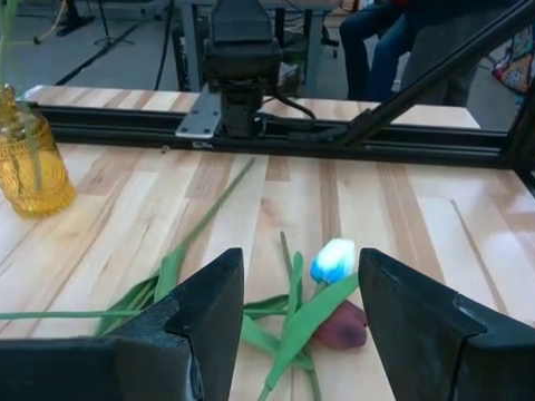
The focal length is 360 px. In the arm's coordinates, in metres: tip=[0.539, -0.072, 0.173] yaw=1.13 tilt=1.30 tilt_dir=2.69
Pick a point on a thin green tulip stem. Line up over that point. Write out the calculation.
Thin green tulip stem: at (90, 313)
Where the gripper would land: below the image
Error right in the image ~ -0.148 m
Error up in the image ~ 0.105 m
Image right, in the arm's axes = (cos(yaw), sin(yaw)) = (cos(1.13), sin(1.13)) = (0.427, 0.904)
Image up, in the arm's axes = (-sin(yaw), cos(yaw)) = (-0.904, 0.427)
Move = error right * image right + error up * image up = -0.148 * (0.427, 0.904) + 0.105 * (-0.904, 0.427) = (-0.158, -0.089) m
Target = tip + move = (0.539, -0.072) + (-0.158, -0.089) = (0.381, -0.161) m
Length of the move = sqrt((-0.158)**2 + (-0.089)**2) = 0.181 m
Lined up to begin with (within 0.02 m)? 0.181 >= 0.02, so no
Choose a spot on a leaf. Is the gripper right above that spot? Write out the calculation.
Leaf: at (254, 334)
Where the gripper would land: below the image
Error right in the image ~ -0.015 m
Error up in the image ~ 0.079 m
Image right, in the arm's axes = (cos(yaw), sin(yaw)) = (cos(1.13), sin(1.13)) = (0.427, 0.904)
Image up, in the arm's axes = (-sin(yaw), cos(yaw)) = (-0.904, 0.427)
Move = error right * image right + error up * image up = -0.015 * (0.427, 0.904) + 0.079 * (-0.904, 0.427) = (-0.078, 0.020) m
Target = tip + move = (0.539, -0.072) + (-0.078, 0.020) = (0.461, -0.052) m
Length of the move = sqrt((-0.078)**2 + 0.020**2) = 0.081 m
Lined up (within 0.02 m)? 0.081 >= 0.02, so no
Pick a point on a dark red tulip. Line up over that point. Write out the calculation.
Dark red tulip: at (340, 333)
Where the gripper would land: below the image
Error right in the image ~ 0.045 m
Error up in the image ~ 0.076 m
Image right, in the arm's axes = (cos(yaw), sin(yaw)) = (cos(1.13), sin(1.13)) = (0.427, 0.904)
Image up, in the arm's axes = (-sin(yaw), cos(yaw)) = (-0.904, 0.427)
Move = error right * image right + error up * image up = 0.045 * (0.427, 0.904) + 0.076 * (-0.904, 0.427) = (-0.049, 0.073) m
Target = tip + move = (0.539, -0.072) + (-0.049, 0.073) = (0.490, 0.001) m
Length of the move = sqrt((-0.049)**2 + 0.073**2) = 0.088 m
Lined up to begin with (within 0.02 m)? 0.088 >= 0.02, so no
